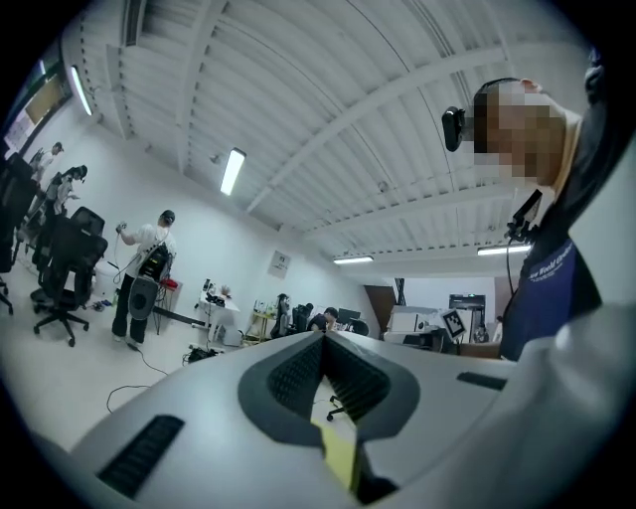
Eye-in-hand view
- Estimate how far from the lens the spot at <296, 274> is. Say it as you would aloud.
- three hundred ninety-four centimetres
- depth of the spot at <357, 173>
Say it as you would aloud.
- one hundred eighty-eight centimetres
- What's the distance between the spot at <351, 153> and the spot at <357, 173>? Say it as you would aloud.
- thirty-two centimetres
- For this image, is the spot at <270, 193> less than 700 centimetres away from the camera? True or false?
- true
